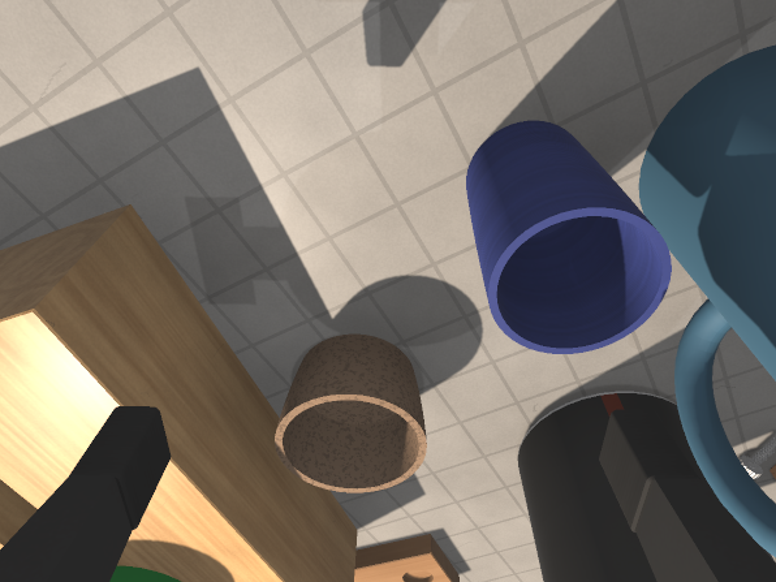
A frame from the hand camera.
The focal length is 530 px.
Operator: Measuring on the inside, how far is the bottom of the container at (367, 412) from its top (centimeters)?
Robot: 2.8 cm.
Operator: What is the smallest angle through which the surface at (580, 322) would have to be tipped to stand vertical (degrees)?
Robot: 0 deg.
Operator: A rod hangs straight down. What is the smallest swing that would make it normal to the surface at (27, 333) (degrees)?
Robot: 0 deg.
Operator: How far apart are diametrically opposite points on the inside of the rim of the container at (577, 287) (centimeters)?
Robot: 3.5 cm.
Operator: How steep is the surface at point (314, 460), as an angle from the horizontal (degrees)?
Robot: 87 deg.
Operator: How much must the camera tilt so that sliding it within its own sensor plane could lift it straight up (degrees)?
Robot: 54 deg.
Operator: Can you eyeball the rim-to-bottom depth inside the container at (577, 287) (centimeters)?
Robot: 4.9 cm.
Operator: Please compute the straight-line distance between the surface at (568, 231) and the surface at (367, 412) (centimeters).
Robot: 10.7 cm.
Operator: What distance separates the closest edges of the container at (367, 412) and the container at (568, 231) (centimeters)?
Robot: 5.6 cm.
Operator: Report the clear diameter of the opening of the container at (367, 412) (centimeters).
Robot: 4.7 cm.
